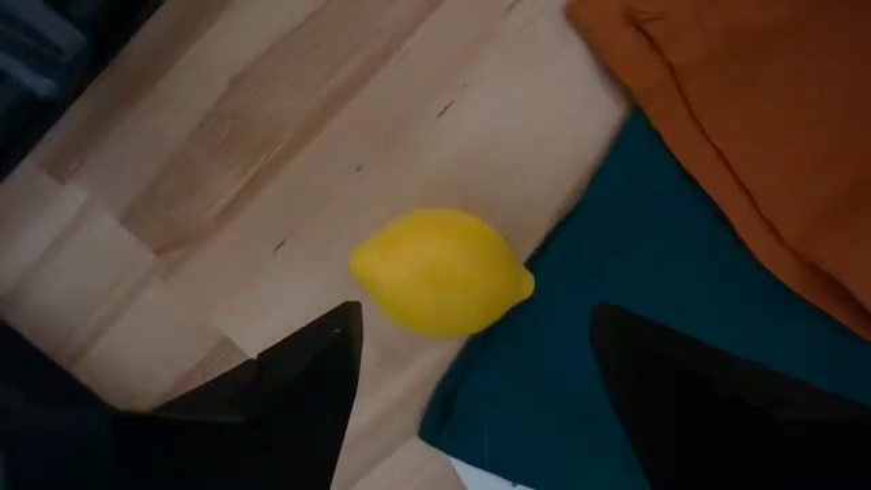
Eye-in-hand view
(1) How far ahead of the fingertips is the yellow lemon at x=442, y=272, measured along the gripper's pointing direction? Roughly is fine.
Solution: About 0.04 metres
